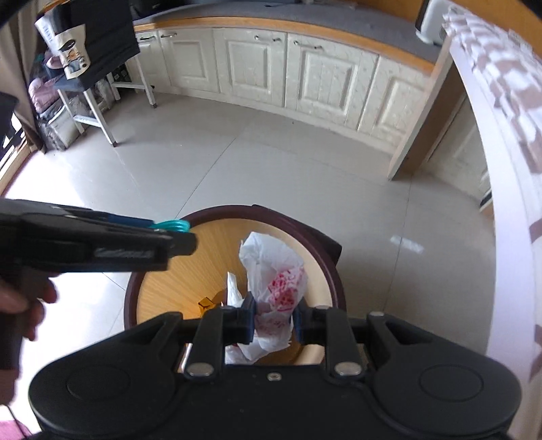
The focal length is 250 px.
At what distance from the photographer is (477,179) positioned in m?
0.823

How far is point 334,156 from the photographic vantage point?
98.8 cm

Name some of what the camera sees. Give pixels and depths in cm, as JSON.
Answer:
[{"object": "bin", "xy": [334, 281], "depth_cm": 25.8}, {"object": "plastic bag", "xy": [271, 270], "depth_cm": 11.6}]

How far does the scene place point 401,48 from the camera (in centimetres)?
56.8

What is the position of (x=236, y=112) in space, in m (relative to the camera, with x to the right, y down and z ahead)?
(-0.195, -0.600, 1.117)

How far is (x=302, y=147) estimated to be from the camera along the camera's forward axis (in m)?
1.011

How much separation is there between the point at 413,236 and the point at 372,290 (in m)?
0.277

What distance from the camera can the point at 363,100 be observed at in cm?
83.9

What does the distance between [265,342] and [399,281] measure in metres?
0.768

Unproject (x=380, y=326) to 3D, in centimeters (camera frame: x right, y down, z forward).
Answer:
(3.7, 3.2, 8.0)

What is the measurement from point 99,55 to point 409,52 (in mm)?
1179

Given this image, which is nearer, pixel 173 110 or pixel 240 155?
pixel 240 155

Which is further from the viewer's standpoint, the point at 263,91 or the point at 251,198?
the point at 263,91

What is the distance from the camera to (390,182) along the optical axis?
940mm

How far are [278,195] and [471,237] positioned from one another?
0.833 meters

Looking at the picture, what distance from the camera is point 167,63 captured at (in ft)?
3.312

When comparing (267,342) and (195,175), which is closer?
(267,342)

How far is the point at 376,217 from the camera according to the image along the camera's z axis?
0.866 metres
